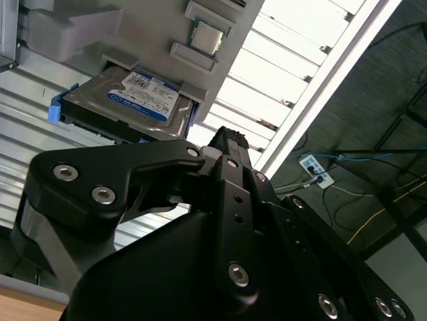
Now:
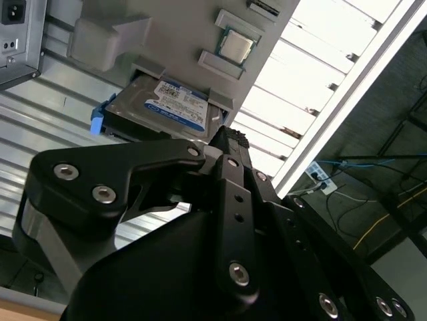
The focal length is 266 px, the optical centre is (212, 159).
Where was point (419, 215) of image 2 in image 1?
[416, 210]
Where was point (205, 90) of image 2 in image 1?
[178, 82]
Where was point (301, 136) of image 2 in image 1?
[278, 128]
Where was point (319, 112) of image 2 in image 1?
[294, 104]
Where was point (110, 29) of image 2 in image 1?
[64, 21]
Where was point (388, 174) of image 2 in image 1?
[385, 168]
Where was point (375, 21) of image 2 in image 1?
[347, 13]
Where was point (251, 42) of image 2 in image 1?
[221, 33]
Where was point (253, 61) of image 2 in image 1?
[225, 52]
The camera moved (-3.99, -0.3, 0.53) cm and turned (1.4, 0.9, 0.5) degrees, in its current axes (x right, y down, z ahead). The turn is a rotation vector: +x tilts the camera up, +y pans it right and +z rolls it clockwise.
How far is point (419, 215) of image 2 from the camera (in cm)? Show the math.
In image 1: (416, 210)
Lens distortion: too large to triangulate
Depth ~ 140.0 cm
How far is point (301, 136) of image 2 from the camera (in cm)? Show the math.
In image 1: (278, 128)
Lens distortion: small
With the camera's turn undone = (278, 128) rotated by (-1.4, -0.9, -0.5) degrees = (273, 134)
Disparity in x = 273 - 301 = -28 px
Pixels from centre = 273 - 212 = 61 px
Depth = (focal length * move right - pixels from centre * move ahead) / disparity = (266 * (-3.99) - 61 * 0.53) / (-28) = (-1061.34 - 32.33) / (-28) = -1093.67 / (-28) = 39.1 cm
